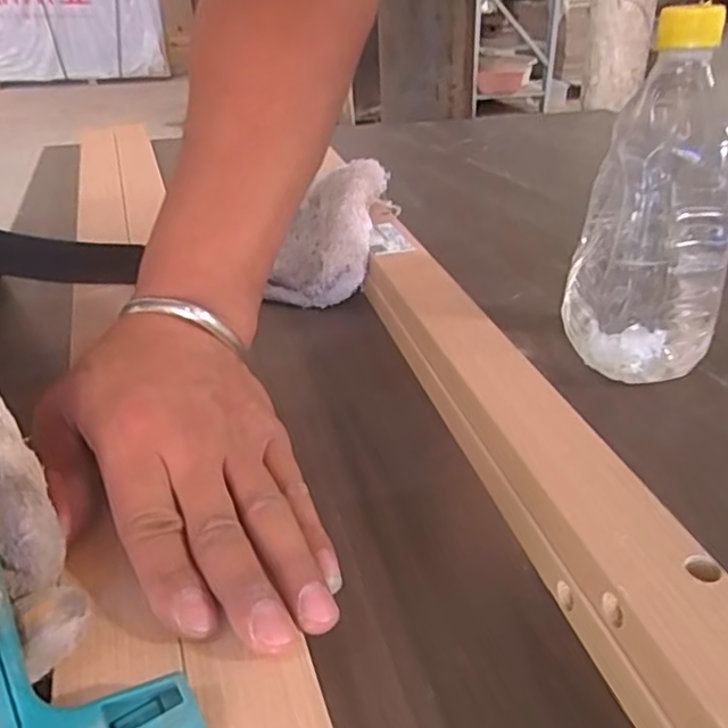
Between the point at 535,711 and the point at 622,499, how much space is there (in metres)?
0.084

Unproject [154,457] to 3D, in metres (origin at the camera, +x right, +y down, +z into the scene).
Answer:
(-0.081, 0.036, 0.258)

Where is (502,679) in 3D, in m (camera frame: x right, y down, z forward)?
(0.049, 0.112, 0.227)

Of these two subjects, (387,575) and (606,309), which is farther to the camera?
(606,309)

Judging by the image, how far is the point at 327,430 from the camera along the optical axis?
355 mm

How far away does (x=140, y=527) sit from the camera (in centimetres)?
24.3

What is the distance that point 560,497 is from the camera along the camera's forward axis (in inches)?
9.87

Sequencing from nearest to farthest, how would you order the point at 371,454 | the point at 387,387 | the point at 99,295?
the point at 371,454, the point at 387,387, the point at 99,295

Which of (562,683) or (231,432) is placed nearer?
(562,683)

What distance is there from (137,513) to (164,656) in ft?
0.173

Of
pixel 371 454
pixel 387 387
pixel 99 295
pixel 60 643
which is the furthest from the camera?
pixel 99 295

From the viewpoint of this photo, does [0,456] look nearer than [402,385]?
Yes

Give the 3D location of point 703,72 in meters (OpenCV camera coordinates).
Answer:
(0.168, -0.144, 0.327)

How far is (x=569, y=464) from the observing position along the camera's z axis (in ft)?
0.878

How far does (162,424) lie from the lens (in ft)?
0.870

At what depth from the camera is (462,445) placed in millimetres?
335

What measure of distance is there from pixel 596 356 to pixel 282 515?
0.231m

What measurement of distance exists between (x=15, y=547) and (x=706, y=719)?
0.217 metres

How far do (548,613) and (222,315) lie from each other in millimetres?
201

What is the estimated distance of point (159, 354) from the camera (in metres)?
0.291

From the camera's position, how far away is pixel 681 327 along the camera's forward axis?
36.5 centimetres

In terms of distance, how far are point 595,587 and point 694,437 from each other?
0.157 m

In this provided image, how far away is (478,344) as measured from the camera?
1.176 ft
